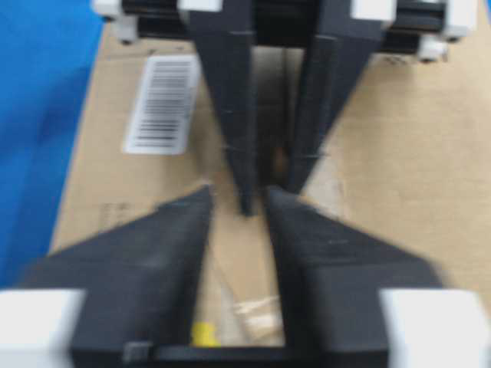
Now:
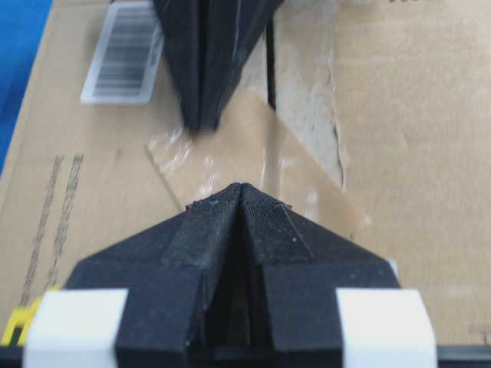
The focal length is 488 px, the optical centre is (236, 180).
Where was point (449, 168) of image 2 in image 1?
[434, 222]
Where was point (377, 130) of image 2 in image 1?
[375, 188]
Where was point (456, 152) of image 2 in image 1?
[440, 209]
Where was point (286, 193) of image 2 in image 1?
hidden
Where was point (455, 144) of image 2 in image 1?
[439, 202]
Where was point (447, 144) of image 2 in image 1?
[433, 201]
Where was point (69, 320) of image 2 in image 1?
on the gripper
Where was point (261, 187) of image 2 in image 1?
hidden
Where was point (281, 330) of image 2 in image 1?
on the gripper
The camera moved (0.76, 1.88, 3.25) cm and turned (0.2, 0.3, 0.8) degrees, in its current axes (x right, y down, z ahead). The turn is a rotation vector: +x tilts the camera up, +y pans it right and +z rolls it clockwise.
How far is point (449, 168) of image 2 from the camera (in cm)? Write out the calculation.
Match in image 1: (434, 222)
Lens distortion: small
Corrected for the turn = (434, 222) rotated by (-0.2, -0.3, -0.8) degrees = (432, 221)
Disparity in y = 221 - 168 = 53 px
Pixels from centre = 221 - 180 = 41 px
Depth = (focal length * move down - pixels from centre * move ahead) / disparity = (488 * 1.88 - 41 * 3.25) / 53 = (917.44 - 133.25) / 53 = 784.19 / 53 = 14.8 cm
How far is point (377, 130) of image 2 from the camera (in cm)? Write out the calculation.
Match in image 1: (375, 188)
Lens distortion: small
Corrected for the turn = (375, 188) rotated by (-0.2, -0.3, -0.8) degrees = (372, 188)
Disparity in y = 188 - 130 = 58 px
Pixels from centre = 188 - 180 = 8 px
Depth = (focal length * move down - pixels from centre * move ahead) / disparity = (488 * 1.88 - 8 * 3.25) / 58 = (917.44 - 26) / 58 = 891.44 / 58 = 15.4 cm
